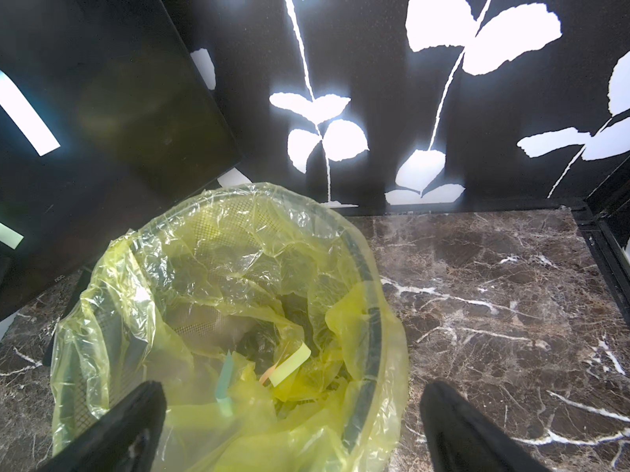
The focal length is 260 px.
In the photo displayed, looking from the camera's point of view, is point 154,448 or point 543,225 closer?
point 154,448

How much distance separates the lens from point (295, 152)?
19.19 inches

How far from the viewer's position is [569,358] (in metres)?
0.38

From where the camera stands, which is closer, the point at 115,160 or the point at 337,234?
the point at 337,234

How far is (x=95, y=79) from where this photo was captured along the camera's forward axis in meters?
0.23

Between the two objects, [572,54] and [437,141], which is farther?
[437,141]

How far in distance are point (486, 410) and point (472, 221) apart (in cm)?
28.5

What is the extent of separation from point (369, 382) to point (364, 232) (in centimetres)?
38.7

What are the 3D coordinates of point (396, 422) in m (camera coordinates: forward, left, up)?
(0.172, -0.051, -0.111)

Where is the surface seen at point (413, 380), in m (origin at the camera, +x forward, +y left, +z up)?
(0.387, -0.137, -0.191)

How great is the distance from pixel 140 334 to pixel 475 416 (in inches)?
9.93

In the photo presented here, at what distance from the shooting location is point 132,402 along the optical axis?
0.07 metres

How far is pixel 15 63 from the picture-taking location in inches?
7.91

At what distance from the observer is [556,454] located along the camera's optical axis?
333 millimetres

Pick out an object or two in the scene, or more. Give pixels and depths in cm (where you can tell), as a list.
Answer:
- blue strip (225,380)
- yellow strip (289,363): 36.6 cm

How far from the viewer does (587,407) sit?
353 mm

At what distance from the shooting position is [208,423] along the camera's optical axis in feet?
0.62

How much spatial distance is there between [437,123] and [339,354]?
0.35m
